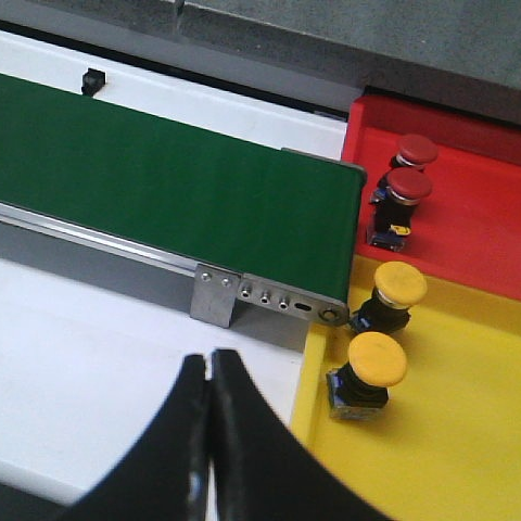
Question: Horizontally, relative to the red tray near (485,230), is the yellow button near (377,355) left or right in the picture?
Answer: Left.

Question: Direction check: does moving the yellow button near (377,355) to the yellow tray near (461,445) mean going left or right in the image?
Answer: Right.

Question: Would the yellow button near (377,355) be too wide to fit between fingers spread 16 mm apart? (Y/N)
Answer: Y.

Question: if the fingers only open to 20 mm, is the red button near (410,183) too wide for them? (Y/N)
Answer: Y.

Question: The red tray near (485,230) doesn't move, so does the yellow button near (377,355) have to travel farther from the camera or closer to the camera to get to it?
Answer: Farther.

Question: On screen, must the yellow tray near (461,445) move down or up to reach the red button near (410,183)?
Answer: Up.

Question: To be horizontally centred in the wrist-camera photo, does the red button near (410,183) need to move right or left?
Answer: Left.

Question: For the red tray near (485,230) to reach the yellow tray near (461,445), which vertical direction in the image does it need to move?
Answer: Down.

